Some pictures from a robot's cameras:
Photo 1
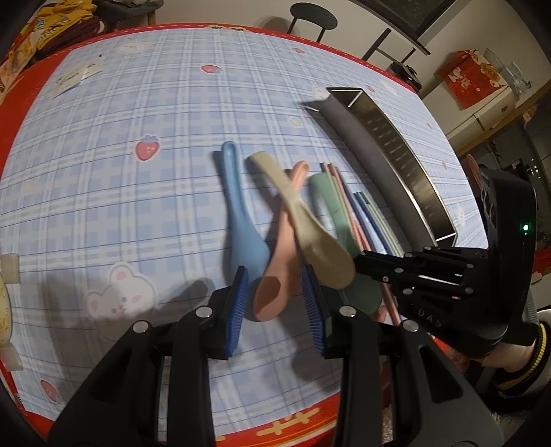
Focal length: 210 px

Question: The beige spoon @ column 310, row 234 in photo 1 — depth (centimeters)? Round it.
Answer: 18

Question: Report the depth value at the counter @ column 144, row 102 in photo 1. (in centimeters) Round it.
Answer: 18

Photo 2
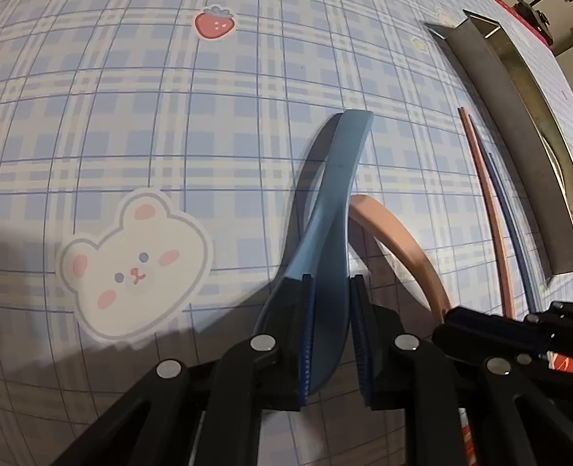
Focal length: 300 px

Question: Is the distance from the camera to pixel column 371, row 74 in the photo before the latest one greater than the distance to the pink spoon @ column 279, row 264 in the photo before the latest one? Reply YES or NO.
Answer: YES

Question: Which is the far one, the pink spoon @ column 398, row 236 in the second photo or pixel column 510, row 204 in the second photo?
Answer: pixel column 510, row 204 in the second photo

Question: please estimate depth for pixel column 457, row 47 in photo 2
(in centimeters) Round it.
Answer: 22

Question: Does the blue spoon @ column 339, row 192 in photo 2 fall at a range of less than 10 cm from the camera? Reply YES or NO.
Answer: NO

